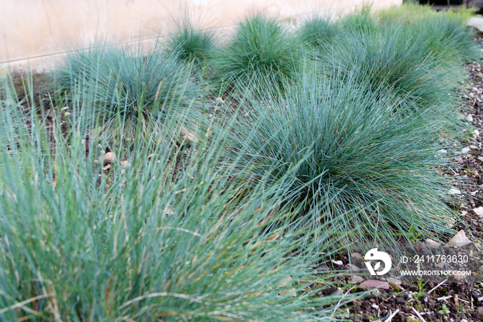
The range from the camera to the small rock at (375,284) is 0.834 m.
The segment joining the blue fescue grass clump at (350,160) and the small rock at (375,284) has a length of 0.209 m.
The camera's distance to the blue fescue grass clump at (350,160) comes out to 0.896 m.
The image puts point (357,155) at a depth of 0.897 m.
Measured from the camera, point (457,254) is 0.895 m away.
The camera sees point (369,222) at a depth of 0.873 m.
Point (368,183) lies at roughly 0.889 m from the camera.
